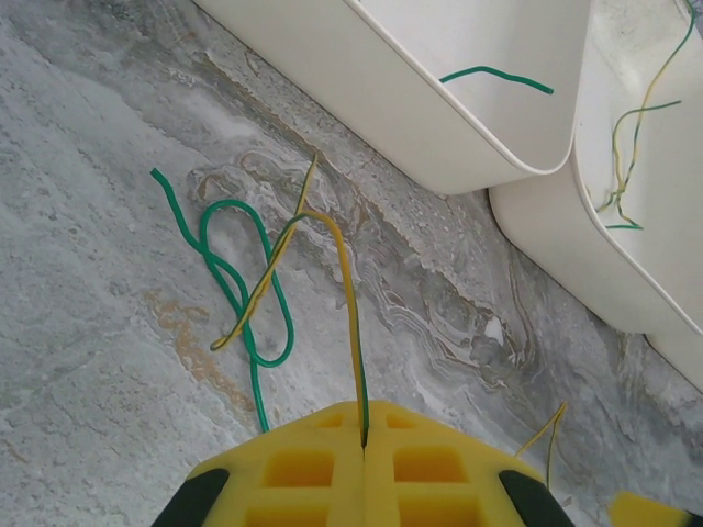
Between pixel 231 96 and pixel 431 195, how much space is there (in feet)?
0.46

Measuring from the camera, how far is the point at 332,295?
232 millimetres

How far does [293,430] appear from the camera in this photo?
76 mm

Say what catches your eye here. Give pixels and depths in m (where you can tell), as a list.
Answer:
- marbled table (89, 329): 0.165 m
- looped green cable (248, 294)
- yellow cable (352, 317)

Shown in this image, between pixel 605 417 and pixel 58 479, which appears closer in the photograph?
pixel 58 479

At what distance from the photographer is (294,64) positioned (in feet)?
0.70

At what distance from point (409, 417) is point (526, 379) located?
0.898 feet

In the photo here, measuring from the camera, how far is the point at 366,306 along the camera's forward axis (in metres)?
0.24

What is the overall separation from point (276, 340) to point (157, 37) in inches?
6.00

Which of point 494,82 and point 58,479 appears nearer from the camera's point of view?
point 58,479

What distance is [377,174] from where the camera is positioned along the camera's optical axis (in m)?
0.27

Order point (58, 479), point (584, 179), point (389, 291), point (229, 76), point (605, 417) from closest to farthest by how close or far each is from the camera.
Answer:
1. point (58, 479)
2. point (229, 76)
3. point (389, 291)
4. point (605, 417)
5. point (584, 179)

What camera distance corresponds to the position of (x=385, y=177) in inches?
10.56

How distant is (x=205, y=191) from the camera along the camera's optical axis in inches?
7.89

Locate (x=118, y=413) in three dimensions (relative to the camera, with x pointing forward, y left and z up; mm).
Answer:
(166, 93, -58)

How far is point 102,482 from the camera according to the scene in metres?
0.16

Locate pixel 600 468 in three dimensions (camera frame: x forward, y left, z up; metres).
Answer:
(0.363, -0.207, -0.174)

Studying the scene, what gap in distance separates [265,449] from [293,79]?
0.663 ft
